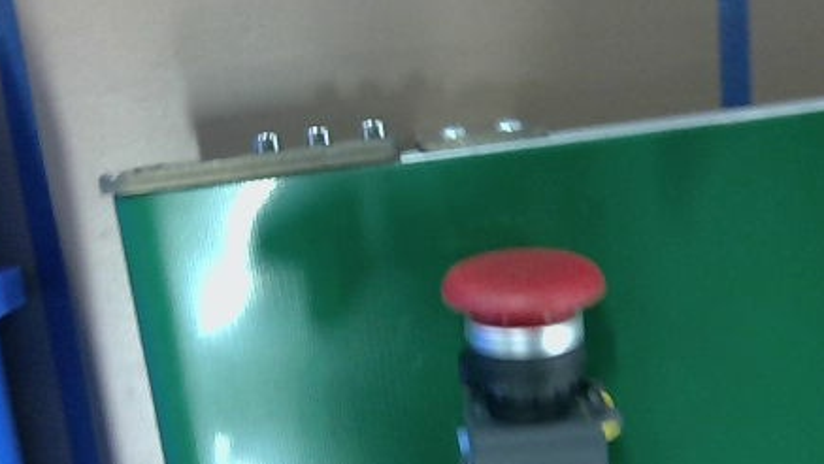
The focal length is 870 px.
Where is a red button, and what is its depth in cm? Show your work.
Position in the image: (511, 287)
Edges: (444, 286), (604, 286)
Apparent size = 604 - 444 = 160 px
Actual size ~ 4.2 cm
Distance = focal length * actual size / apparent size = 870 * 4.2 / 160 = 22.8 cm
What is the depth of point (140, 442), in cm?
32.0
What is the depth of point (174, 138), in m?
0.299
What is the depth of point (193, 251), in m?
0.235
